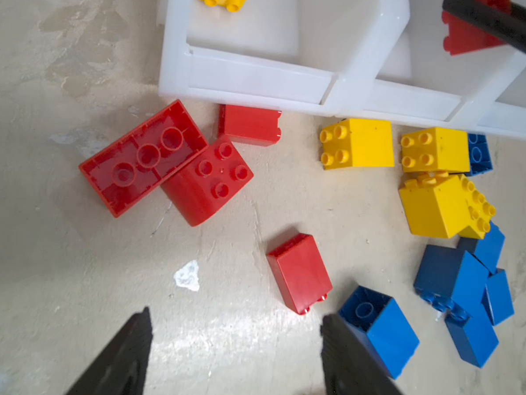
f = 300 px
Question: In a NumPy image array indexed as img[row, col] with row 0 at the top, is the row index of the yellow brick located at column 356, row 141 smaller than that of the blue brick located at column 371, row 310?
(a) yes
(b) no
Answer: a

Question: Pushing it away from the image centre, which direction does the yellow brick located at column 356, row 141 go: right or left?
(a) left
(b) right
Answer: b

